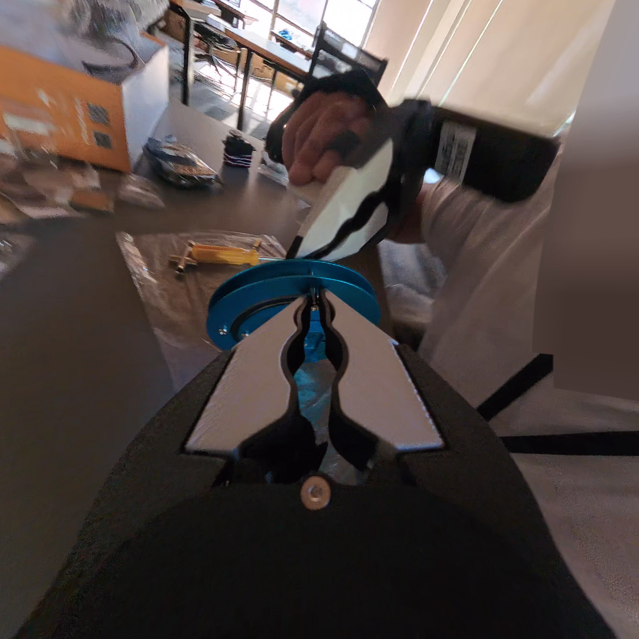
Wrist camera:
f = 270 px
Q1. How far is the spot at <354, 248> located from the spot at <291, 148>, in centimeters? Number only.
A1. 9.5

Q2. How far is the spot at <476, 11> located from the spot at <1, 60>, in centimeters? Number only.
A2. 530.7

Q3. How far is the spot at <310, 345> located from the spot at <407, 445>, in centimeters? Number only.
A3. 13.0

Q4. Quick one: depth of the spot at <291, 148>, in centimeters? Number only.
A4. 20.9

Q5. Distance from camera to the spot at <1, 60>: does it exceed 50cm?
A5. No

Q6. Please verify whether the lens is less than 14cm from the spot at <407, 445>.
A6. Yes

